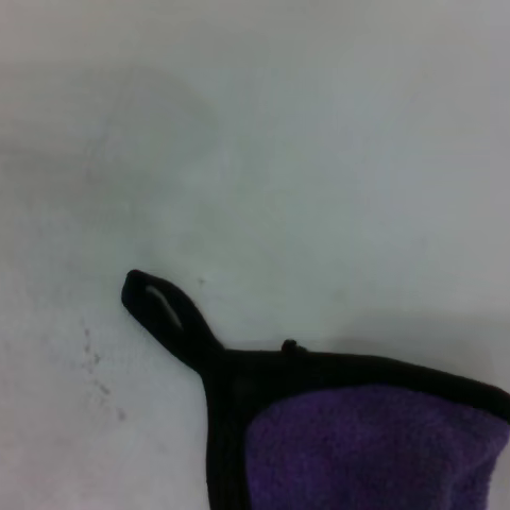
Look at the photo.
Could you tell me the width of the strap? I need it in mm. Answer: Just about 19 millimeters.
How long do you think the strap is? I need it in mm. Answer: About 48 millimeters.
